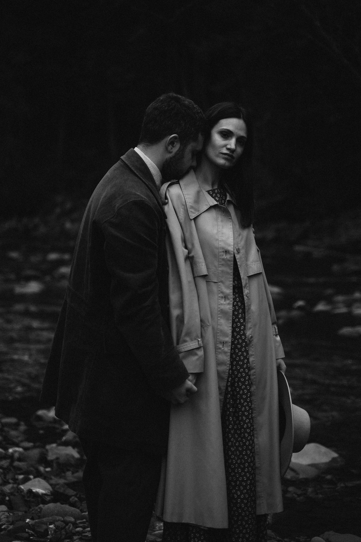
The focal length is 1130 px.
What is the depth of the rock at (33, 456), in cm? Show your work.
Endpoints: (21, 456), (45, 456)
Real size ~ 12.3 cm
Apparent size = 45 - 21 = 24 px
Distance = focal length * real size / apparent size = 1130 * 12.3 / 24 = 579.1 cm
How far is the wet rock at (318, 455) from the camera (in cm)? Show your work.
Endpoints: (292, 453), (339, 464)
Real size ~ 24.0 cm
Apparent size = sqrt((339 - 292)**2 + (464 - 453)**2) = 48 px
Distance = focal length * real size / apparent size = 1130 * 24.0 / 48 = 565.0 cm
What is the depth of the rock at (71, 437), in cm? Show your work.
Endpoints: (61, 441), (79, 441)
Real size ~ 10.3 cm
Apparent size = 79 - 61 = 18 px
Distance = focal length * real size / apparent size = 1130 * 10.3 / 18 = 646.6 cm
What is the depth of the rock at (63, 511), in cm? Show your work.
Endpoints: (40, 511), (81, 514)
Real size ~ 17.7 cm
Apparent size = sqrt((81 - 40)**2 + (514 - 511)**2) = 41 px
Distance = focal length * real size / apparent size = 1130 * 17.7 / 41 = 487.8 cm
